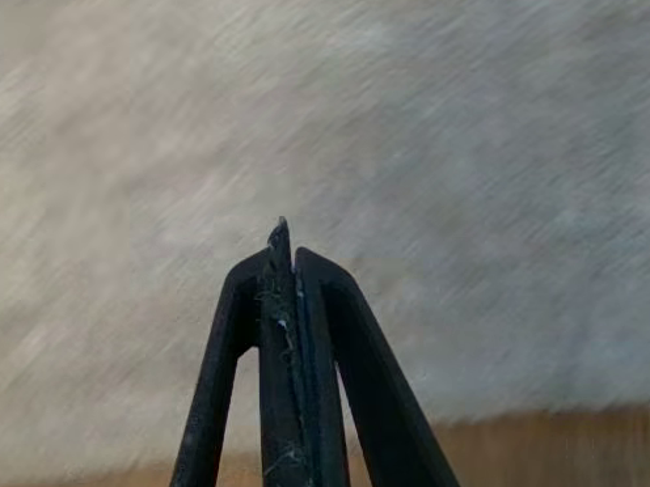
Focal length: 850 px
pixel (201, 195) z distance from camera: 0.379m
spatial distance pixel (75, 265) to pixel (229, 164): 0.090m
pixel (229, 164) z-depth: 0.372m
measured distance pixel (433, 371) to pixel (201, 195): 0.151m
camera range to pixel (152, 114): 0.357m
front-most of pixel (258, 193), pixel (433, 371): pixel (258, 193)
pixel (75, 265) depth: 0.393m
